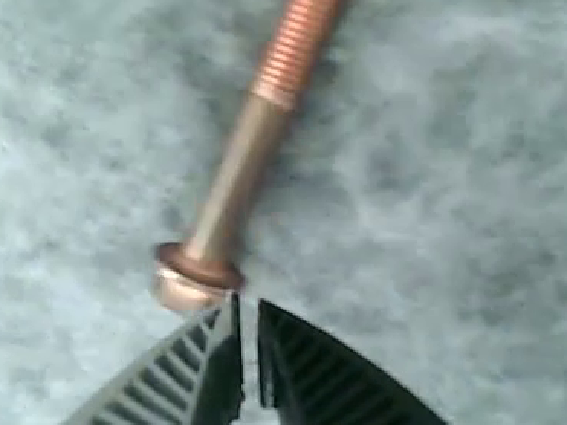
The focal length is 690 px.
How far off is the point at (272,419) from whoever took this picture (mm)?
159
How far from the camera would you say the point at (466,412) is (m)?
0.154
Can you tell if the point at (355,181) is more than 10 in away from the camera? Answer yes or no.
No
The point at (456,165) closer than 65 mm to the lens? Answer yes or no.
No
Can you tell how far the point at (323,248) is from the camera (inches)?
5.8
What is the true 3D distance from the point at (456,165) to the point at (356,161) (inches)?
0.8
